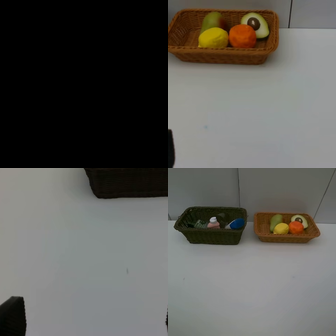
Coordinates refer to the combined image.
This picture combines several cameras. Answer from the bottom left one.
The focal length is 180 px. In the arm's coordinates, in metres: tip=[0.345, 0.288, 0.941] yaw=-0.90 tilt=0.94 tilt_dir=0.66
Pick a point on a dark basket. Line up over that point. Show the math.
Dark basket: pixel (144, 181)
Where the gripper would land: (87, 335)
Error right in the image ~ 0.109 m
Error up in the image ~ 0.261 m
Image right, in the arm's axes = (cos(yaw), sin(yaw)) = (cos(-0.90), sin(-0.90)) = (0.622, -0.783)
Image up, in the arm's axes = (-sin(yaw), cos(yaw)) = (0.783, 0.622)
Move = error right * image right + error up * image up = 0.109 * (0.622, -0.783) + 0.261 * (0.783, 0.622) = (0.272, 0.077) m
New position = tip + move = (0.345, 0.288) + (0.272, 0.077) = (0.617, 0.365) m
Length of the move = sqrt(0.272**2 + 0.077**2) = 0.283 m
Lined up before the move (within 0.02 m)? 0.283 >= 0.02, so no
